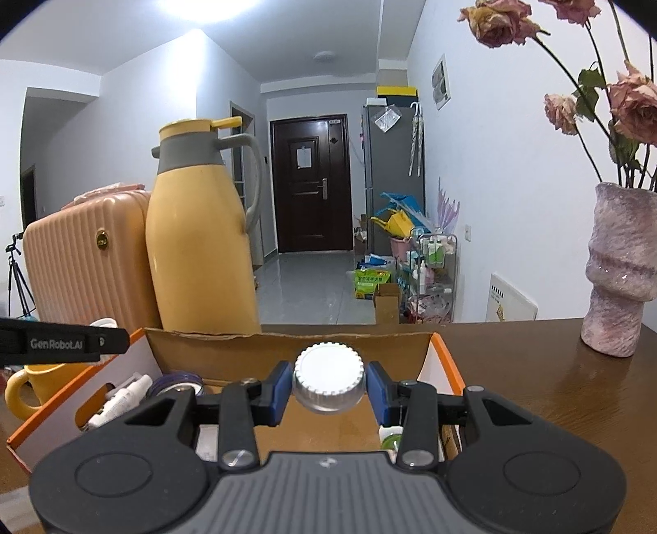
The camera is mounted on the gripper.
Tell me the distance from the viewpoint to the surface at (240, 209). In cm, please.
approximately 35.8 centimeters
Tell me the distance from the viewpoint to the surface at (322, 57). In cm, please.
approximately 294.2 centimeters
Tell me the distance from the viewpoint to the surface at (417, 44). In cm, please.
approximately 203.5 centimeters
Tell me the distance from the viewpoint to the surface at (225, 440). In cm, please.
approximately 6.2 centimeters
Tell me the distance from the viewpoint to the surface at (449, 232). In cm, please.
approximately 194.9 centimeters
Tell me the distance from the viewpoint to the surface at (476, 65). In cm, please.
approximately 104.5 centimeters
